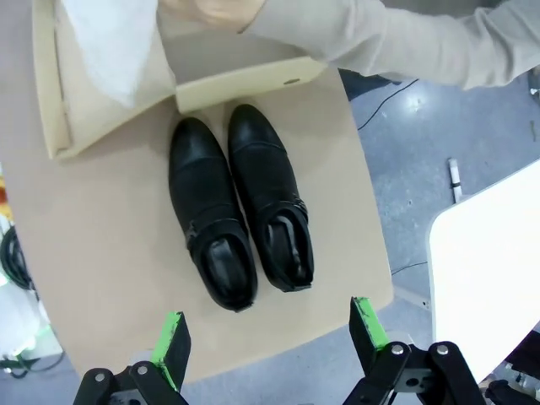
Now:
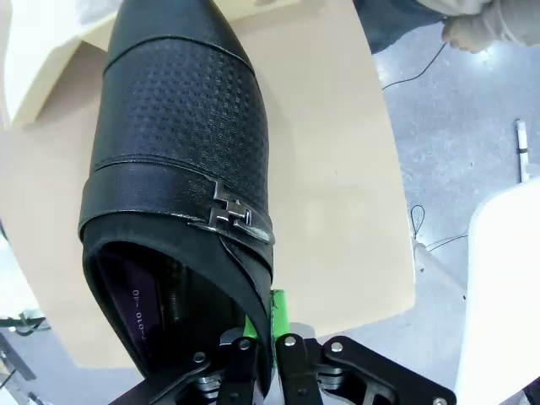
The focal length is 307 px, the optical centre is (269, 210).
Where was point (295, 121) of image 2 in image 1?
[305, 166]
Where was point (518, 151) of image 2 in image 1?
[452, 186]
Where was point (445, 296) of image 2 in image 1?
[399, 322]
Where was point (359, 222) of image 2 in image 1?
[350, 238]
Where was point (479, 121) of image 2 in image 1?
[415, 164]
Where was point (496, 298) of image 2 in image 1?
[453, 291]
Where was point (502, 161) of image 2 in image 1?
[437, 197]
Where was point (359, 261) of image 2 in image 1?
[352, 269]
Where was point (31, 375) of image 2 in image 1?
out of view
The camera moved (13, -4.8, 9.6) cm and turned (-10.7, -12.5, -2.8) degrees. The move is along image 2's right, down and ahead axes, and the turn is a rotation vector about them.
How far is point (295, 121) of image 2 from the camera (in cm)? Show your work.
Same point in image 1: (305, 166)
Lens distortion: small
Without the rotation = (305, 166) rotated by (10.7, 12.5, 2.8) degrees = (383, 105)
Shift in x = 383 - 295 = 88 px
Pixels from centre = 383 - 269 = 114 px
Depth = (focal length * move right - pixels from centre * move ahead) / shift = (307 * 13 - 114 * 9.6) / 88 = (3991 - 1094.4) / 88 = 2896.6 / 88 = 32.9 cm
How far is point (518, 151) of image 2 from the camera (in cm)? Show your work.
Same point in image 1: (452, 186)
Lens distortion: too large to triangulate
Estimated depth ≈ 118.1 cm
